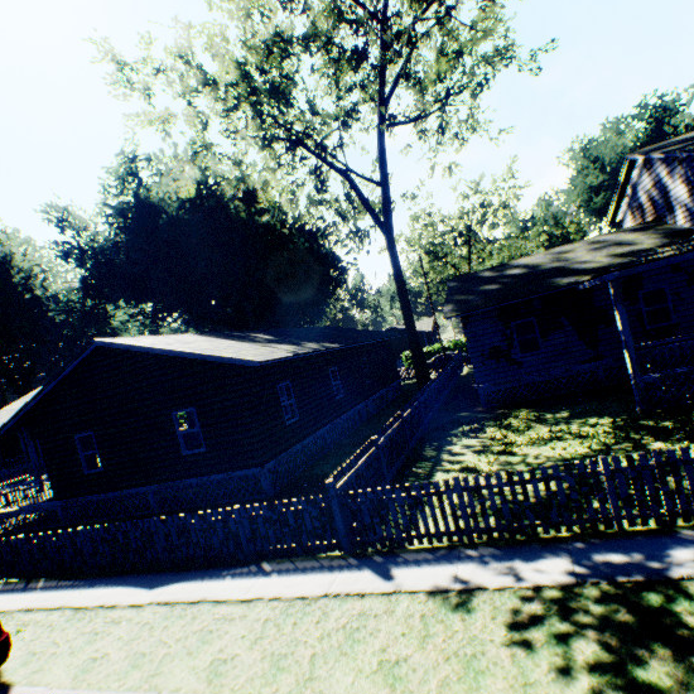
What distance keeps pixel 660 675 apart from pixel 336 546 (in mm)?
6068

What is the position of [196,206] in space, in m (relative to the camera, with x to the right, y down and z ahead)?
(-12.40, -11.58, 34.61)

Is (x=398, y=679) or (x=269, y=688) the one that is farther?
(x=269, y=688)

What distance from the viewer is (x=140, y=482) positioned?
15506 millimetres

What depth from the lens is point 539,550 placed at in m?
6.40

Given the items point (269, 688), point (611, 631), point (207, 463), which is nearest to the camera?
point (611, 631)

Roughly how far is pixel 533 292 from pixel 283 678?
15414mm

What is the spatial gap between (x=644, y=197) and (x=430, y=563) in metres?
22.5

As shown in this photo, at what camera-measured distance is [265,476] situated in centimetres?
1366

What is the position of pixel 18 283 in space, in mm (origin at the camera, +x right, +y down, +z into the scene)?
(-49424, -9450, 64259)

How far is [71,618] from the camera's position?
855cm

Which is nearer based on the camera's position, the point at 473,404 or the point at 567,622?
the point at 567,622

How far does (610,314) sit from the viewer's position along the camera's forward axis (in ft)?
53.2

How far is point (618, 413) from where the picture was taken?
12.6 metres

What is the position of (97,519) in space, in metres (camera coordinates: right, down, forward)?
(-9.92, 6.92, 16.54)

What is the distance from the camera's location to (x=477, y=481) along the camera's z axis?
7.20m

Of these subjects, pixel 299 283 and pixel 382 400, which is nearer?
pixel 382 400

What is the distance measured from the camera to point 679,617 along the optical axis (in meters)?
4.39

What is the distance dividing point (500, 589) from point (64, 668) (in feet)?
23.8

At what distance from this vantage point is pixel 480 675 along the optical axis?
4402 mm

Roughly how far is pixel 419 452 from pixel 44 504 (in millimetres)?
15653

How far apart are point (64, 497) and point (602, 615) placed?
19311 millimetres

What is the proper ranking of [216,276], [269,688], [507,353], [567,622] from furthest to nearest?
[216,276] > [507,353] > [269,688] > [567,622]
